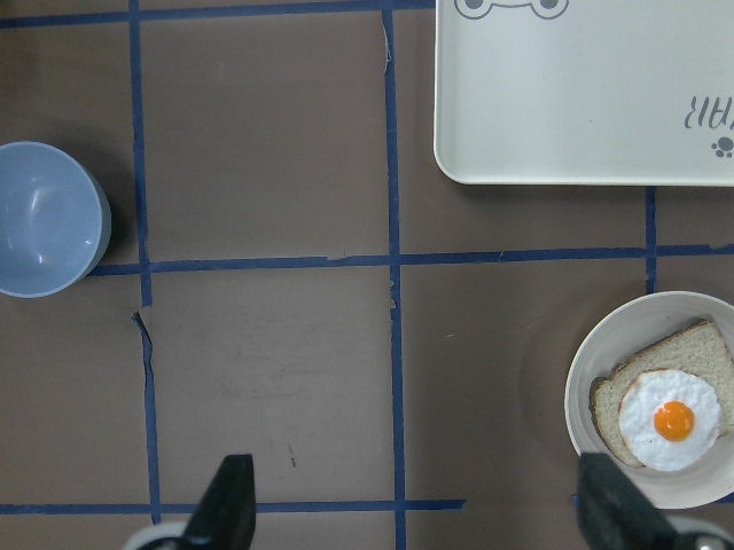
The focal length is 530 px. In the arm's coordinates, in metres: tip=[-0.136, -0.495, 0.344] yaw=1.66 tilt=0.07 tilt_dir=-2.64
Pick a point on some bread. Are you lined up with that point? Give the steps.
Bread: at (694, 350)
Spot straight below the gripper: (394, 323)
Gap right in the image ≈ 0.272 m
Gap up in the image ≈ -0.024 m
Image right, in the arm's axes = (cos(yaw), sin(yaw)) = (cos(1.66), sin(1.66)) = (-0.089, 0.996)
Image up, in the arm's axes = (-sin(yaw), cos(yaw)) = (-0.996, -0.089)
Move = gap right * image right + gap up * image up = 0.272 * (-0.089, 0.996) + (-0.024) * (-0.996, -0.089) = (0.000, 0.273) m
Goal = tip + move = (-0.136, -0.495) + (0.000, 0.273) = (-0.136, -0.222) m
Length of the move = sqrt(0.000^2 + 0.273^2) = 0.273 m
Lined up (within 0.02 m)? 0.273 >= 0.02, so no
